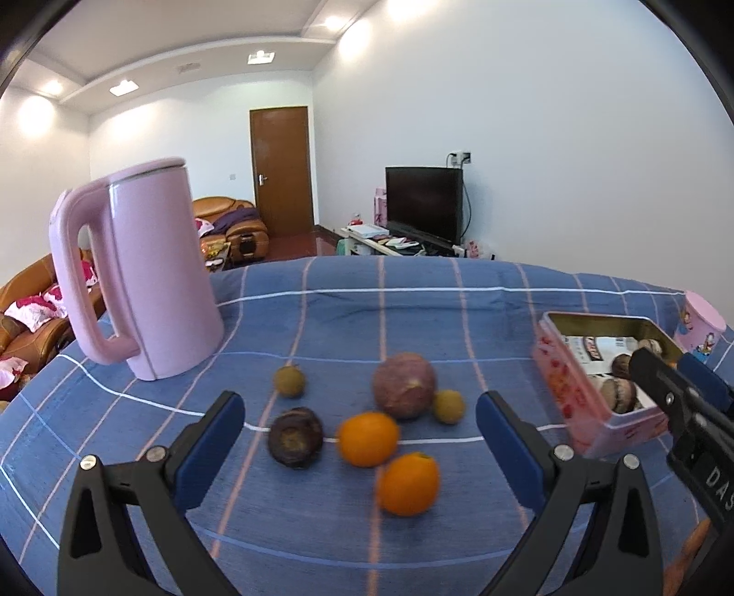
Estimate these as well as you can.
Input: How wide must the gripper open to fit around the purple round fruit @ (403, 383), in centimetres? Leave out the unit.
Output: 4.5
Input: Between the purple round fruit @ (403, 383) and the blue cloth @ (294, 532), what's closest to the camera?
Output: blue cloth
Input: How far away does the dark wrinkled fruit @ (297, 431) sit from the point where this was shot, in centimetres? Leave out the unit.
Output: 16.6
